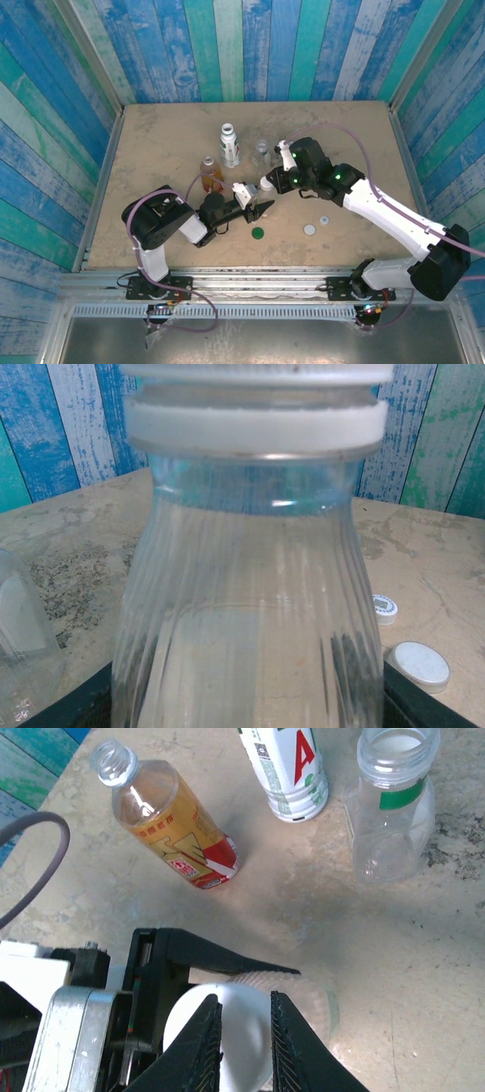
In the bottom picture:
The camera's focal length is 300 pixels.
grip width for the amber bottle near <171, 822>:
6.0 centimetres
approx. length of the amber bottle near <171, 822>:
17.7 centimetres
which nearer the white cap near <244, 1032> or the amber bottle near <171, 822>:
the white cap
